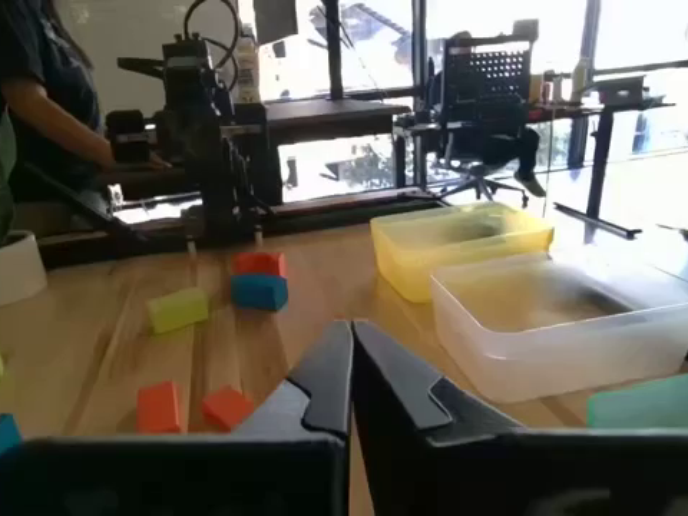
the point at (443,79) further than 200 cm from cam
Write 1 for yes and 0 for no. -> 1
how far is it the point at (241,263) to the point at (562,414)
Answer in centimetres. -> Approximately 39.5 cm
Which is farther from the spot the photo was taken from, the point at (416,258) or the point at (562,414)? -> The point at (416,258)
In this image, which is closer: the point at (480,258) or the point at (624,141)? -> The point at (480,258)
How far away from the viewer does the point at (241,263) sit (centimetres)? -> Approximately 59.4 cm
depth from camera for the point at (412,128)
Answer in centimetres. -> Approximately 271.2 cm
